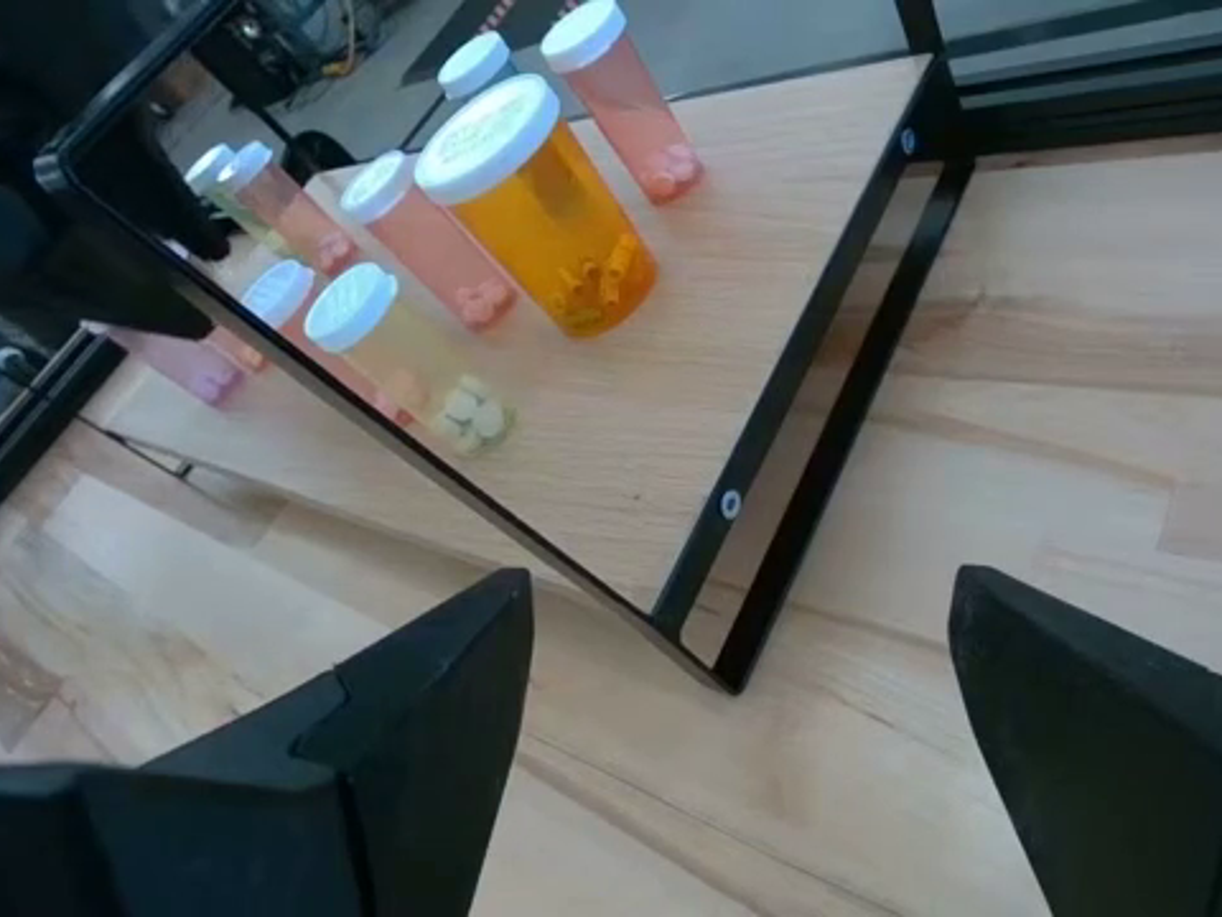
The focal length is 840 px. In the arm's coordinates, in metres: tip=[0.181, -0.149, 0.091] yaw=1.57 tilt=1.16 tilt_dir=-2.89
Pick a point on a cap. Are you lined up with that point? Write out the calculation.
Cap: pixel (492, 136)
Spot straight below the gripper: (957, 832)
Error right in the picture ≈ -0.043 m
Error up in the picture ≈ 0.129 m
Picture right, in the arm's axes = (cos(yaw), sin(yaw)) = (cos(1.57), sin(1.57)) = (0.001, 1.000)
Picture up, in the arm's axes = (-sin(yaw), cos(yaw)) = (-1.000, 0.001)
Move = error right × picture right + error up × picture up = -0.043 × (0.001, 1.000) + 0.129 × (-1.000, 0.001) = (-0.129, -0.043) m
Goal = tip + move = (0.181, -0.149) + (-0.129, -0.043) = (0.052, -0.192) m
Distance to move = √((-0.129)² + (-0.043)²) = 0.136 m
Lined up (within 0.02 m)? 0.136 ≥ 0.02, so no
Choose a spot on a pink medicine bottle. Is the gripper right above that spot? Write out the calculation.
Pink medicine bottle: pixel (390, 207)
Spot straight below the gripper: (957, 832)
Error right in the picture ≈ -0.091 m
Error up in the picture ≈ 0.151 m
Picture right, in the arm's axes = (cos(yaw), sin(yaw)) = (cos(1.57), sin(1.57)) = (0.001, 1.000)
Picture up, in the arm's axes = (-sin(yaw), cos(yaw)) = (-1.000, 0.001)
Move = error right × picture right + error up × picture up = -0.091 × (0.001, 1.000) + 0.151 × (-1.000, 0.001) = (-0.151, -0.091) m
Goal = tip + move = (0.181, -0.149) + (-0.151, -0.091) = (0.030, -0.240) m
Distance to move = √((-0.151)² + (-0.091)²) = 0.176 m
Lined up (within 0.02 m)? 0.176 ≥ 0.02, so no
